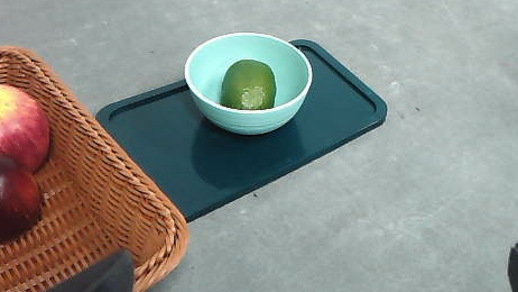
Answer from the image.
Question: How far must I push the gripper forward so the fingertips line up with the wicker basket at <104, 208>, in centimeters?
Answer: Approximately 25.5 centimeters

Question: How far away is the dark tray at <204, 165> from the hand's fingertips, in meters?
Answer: Approximately 0.366 meters

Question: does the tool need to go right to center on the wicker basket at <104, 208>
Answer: No

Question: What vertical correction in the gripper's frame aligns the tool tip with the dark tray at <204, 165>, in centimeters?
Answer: 11.7 centimeters down

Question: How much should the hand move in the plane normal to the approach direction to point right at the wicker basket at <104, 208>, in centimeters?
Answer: 17.4 centimeters to the left; 12.2 centimeters down

